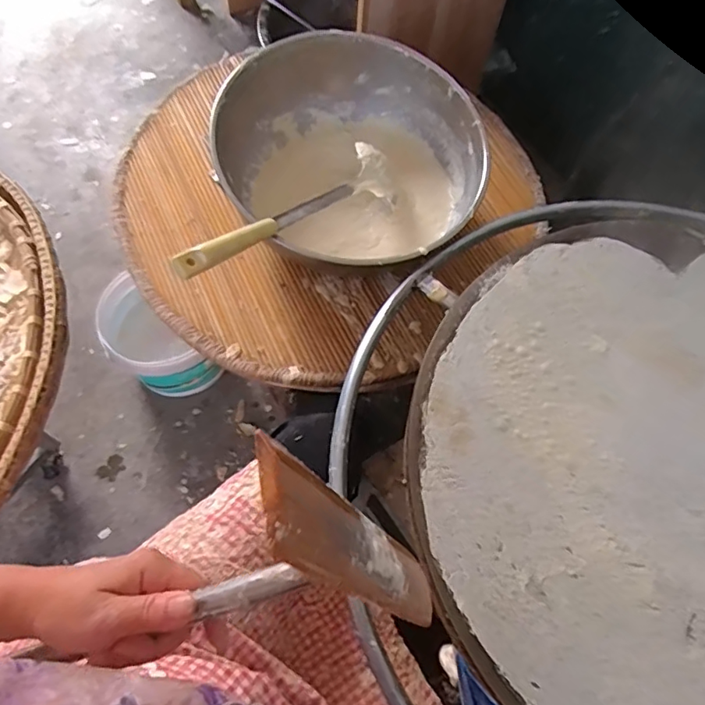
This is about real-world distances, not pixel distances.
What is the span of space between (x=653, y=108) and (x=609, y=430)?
0.963 meters

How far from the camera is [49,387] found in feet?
2.167

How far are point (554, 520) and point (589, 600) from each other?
6.8 cm

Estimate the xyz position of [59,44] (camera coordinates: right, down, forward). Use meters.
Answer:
(-0.785, -0.827, 1.440)

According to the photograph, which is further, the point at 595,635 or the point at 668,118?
the point at 668,118

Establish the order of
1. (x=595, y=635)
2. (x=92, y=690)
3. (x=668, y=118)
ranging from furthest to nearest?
(x=668, y=118) > (x=595, y=635) > (x=92, y=690)

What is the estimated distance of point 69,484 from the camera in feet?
3.426

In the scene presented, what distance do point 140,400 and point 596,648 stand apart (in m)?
0.925

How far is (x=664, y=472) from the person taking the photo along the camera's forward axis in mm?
503

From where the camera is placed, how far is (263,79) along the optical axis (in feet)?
2.351

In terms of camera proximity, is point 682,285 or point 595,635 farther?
point 682,285

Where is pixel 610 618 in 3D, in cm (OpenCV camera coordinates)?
(21.5, 22.2, 44.8)

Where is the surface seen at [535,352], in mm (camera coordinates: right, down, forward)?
(187, 0, 551)

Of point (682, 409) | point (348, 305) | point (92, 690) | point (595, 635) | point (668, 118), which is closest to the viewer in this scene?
point (92, 690)

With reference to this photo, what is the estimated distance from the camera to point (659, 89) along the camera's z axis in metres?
1.131

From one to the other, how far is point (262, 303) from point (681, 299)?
19.70 inches

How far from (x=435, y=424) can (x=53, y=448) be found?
0.804 m

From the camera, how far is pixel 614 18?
1.146 meters

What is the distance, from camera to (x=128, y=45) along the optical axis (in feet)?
4.954

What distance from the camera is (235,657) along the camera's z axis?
18.53 inches

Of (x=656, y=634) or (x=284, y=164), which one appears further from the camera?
(x=284, y=164)

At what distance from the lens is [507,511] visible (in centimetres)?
48.1

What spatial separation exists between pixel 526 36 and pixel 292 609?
1362 millimetres
